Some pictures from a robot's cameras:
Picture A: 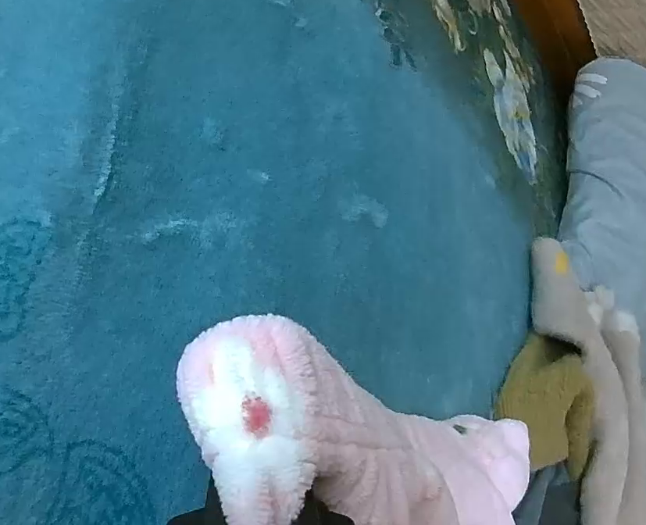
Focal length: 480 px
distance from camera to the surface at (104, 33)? Approximately 12.4 cm
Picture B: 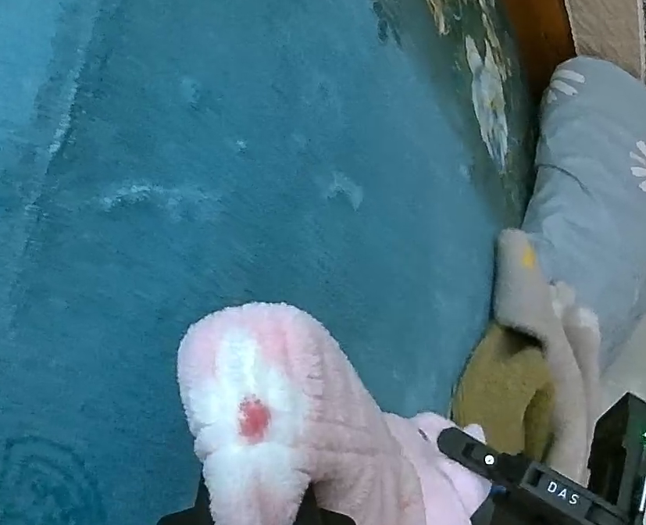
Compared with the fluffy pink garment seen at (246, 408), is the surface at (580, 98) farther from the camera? Yes
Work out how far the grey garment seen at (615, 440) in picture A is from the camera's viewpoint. Approximately 41.2 cm
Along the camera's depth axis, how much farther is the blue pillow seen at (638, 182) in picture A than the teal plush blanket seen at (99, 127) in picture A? Approximately 59.2 cm
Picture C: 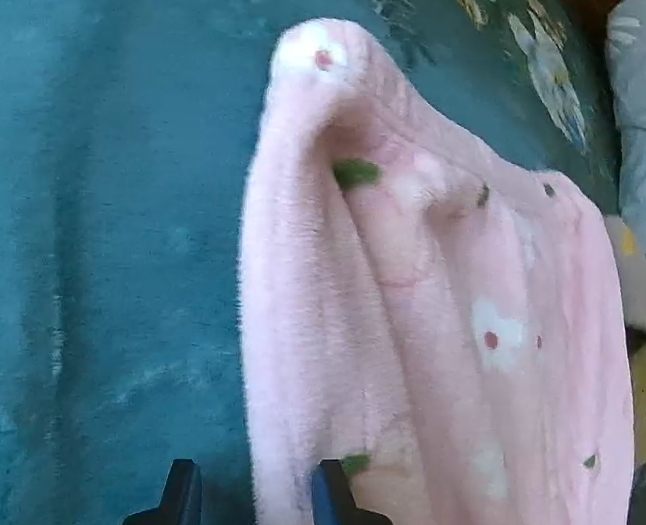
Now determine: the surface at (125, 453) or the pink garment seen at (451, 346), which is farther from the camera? The pink garment seen at (451, 346)
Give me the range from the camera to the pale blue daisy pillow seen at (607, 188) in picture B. Approximately 74.0 cm
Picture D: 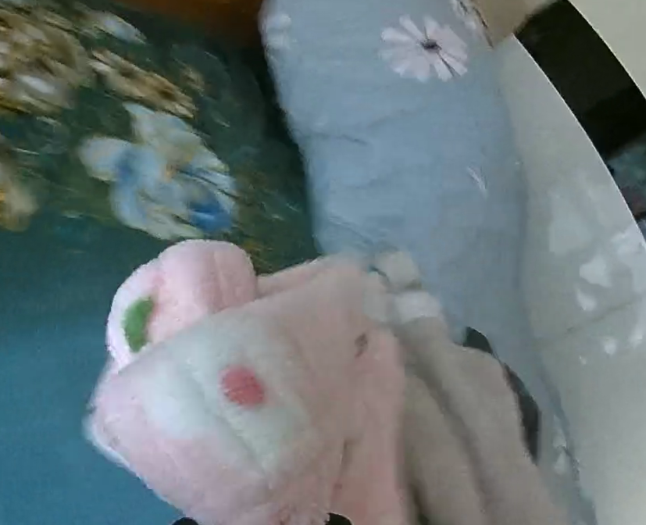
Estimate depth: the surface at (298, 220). Approximately 67.1 cm
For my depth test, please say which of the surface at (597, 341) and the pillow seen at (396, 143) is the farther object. The surface at (597, 341)
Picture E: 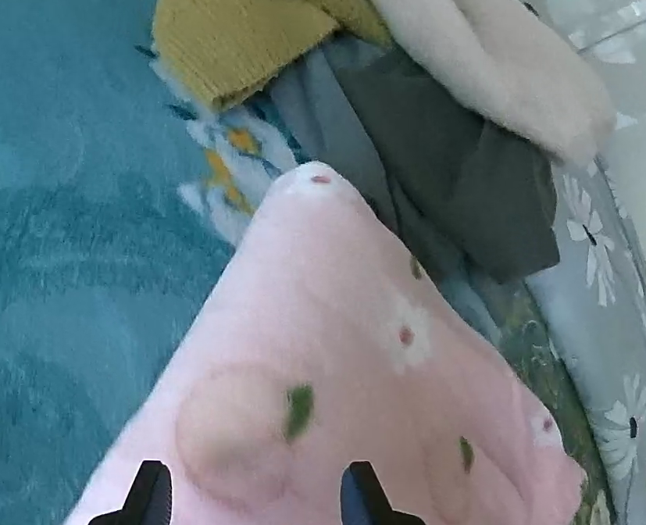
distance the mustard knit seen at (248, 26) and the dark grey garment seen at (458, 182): Approximately 16.3 cm
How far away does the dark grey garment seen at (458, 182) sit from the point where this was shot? Approximately 29.9 cm
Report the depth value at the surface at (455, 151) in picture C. Approximately 19.7 cm
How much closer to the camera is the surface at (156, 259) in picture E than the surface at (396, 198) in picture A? 4.5 cm
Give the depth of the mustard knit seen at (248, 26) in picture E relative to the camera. Approximately 27.8 cm
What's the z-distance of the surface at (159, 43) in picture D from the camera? Approximately 63.5 cm
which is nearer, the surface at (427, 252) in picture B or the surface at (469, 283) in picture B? The surface at (427, 252) in picture B
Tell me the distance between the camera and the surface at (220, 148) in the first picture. Approximately 15.9 cm
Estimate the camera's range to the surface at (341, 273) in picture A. Approximately 20.9 cm
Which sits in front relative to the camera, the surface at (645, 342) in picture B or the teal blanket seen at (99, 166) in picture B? The teal blanket seen at (99, 166) in picture B
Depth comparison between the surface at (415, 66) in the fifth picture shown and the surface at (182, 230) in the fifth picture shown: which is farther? The surface at (415, 66) in the fifth picture shown
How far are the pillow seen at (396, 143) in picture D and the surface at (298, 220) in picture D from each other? Approximately 18.3 cm
